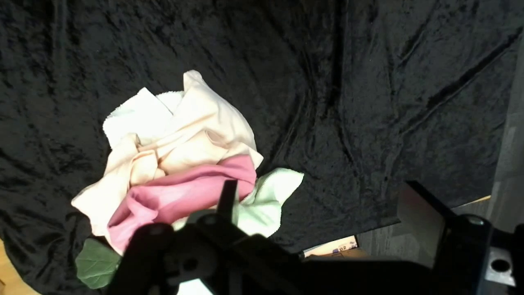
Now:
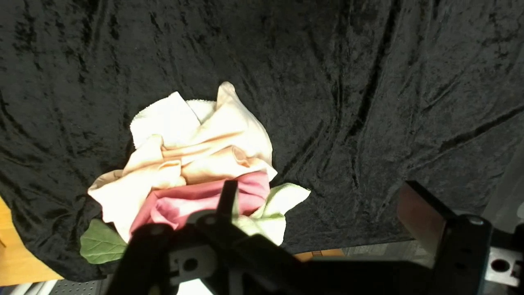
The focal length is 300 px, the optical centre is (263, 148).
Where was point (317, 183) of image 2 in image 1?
[309, 165]
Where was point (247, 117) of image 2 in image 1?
[217, 99]
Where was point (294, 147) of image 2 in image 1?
[276, 128]
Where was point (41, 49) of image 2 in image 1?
[8, 66]
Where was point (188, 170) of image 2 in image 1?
[167, 163]
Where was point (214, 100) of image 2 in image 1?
[182, 89]
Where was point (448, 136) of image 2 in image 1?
[432, 91]
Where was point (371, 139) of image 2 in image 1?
[353, 108]
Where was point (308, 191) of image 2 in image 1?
[301, 175]
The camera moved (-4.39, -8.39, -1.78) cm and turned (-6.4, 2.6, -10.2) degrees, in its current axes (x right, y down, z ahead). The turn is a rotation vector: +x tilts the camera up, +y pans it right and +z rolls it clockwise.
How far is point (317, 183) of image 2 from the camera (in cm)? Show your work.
In image 1: (309, 165)
Lens distortion: small
Corrected for the turn = (309, 165) rotated by (6.4, -2.6, 10.2) degrees = (294, 138)
Shift in y = 138 - 183 = -45 px
Pixels from centre = 138 - 148 = -10 px
Depth = (focal length * move down - pixels from centre * move ahead) / shift = (300 * (-8.39) - (-10) * (-1.78)) / (-45) = (-2517 - 17.8) / (-45) = -2534.8 / (-45) = 56.3 cm
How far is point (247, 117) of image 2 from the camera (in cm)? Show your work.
In image 1: (217, 99)
Lens distortion: small
Corrected for the turn = (217, 99) rotated by (6.4, -2.6, 10.2) degrees = (214, 55)
Shift in y = 55 - 117 = -62 px
Pixels from centre = 55 - 148 = -93 px
Depth = (focal length * move down - pixels from centre * move ahead) / shift = (300 * (-8.39) - (-93) * (-1.78)) / (-62) = (-2517 - 165.54) / (-62) = -2682.54 / (-62) = 43.3 cm
